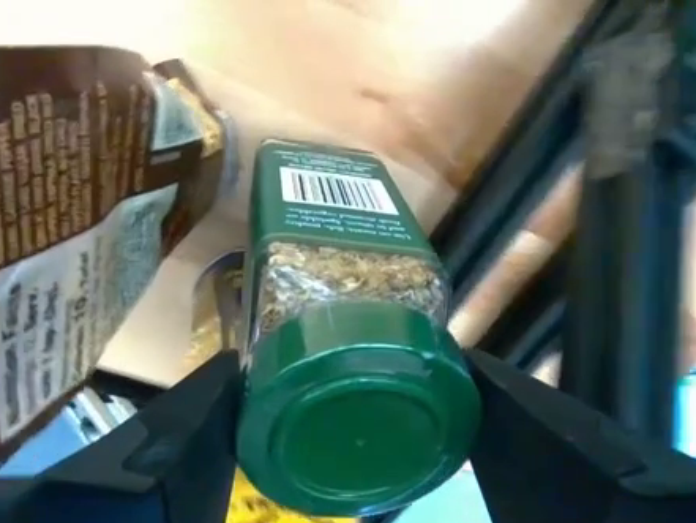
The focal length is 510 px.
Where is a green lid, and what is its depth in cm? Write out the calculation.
Location: (349, 316)
Opposite edges: (243, 409), (478, 409)
Size in the image = 478 - 243 = 235 px
Actual size ≈ 4.2 cm
Depth = focal length * actual size / size in the image = 510 * 4.2 / 235 = 9.1 cm
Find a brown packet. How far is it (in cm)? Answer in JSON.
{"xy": [43, 237], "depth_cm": 9.0}
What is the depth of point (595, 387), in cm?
12.4
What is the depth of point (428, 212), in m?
0.20
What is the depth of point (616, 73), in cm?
14.6
